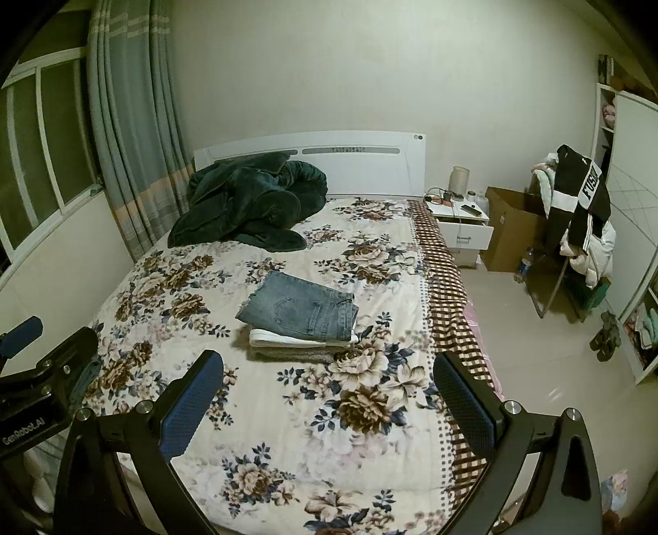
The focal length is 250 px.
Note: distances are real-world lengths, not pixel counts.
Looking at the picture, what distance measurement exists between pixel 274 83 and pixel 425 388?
2.103 m

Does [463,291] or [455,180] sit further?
[455,180]

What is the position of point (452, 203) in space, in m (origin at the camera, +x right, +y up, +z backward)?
(0.974, 0.579, -1.713)

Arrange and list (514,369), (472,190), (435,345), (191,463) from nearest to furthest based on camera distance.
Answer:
(191,463), (435,345), (514,369), (472,190)

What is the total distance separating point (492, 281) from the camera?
5.737ft

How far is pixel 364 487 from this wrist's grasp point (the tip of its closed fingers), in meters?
0.606

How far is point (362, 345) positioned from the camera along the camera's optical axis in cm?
81.2

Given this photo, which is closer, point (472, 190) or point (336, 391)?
point (336, 391)

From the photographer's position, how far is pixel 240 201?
1.258 meters

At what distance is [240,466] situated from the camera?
0.531m

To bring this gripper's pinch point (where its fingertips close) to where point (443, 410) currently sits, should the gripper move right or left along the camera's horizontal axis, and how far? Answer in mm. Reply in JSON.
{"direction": "right", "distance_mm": 335}

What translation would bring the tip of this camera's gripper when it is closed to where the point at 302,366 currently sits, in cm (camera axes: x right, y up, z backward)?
(-7.5, -24.0, -63.4)

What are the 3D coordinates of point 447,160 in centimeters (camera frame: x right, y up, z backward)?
(96.4, 93.9, -168.9)

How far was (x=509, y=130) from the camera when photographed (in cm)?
140.5

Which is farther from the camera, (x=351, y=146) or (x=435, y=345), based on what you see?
(x=351, y=146)

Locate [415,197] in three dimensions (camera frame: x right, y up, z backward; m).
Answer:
(0.692, 0.631, -1.818)

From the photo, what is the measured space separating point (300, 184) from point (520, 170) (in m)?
1.919

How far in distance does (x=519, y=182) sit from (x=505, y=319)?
4.182 feet

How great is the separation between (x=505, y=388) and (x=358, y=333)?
1.022m

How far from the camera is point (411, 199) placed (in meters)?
1.773

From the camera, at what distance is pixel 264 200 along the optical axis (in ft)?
4.246

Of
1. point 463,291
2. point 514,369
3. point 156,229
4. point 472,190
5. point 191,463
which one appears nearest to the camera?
point 191,463

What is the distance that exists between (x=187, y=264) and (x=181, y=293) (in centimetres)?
24.0

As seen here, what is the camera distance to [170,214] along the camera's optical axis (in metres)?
1.781

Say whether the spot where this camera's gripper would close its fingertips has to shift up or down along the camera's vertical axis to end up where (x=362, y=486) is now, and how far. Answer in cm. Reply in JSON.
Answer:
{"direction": "down", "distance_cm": 49.0}

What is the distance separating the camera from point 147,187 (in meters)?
1.441

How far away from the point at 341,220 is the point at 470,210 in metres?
1.016
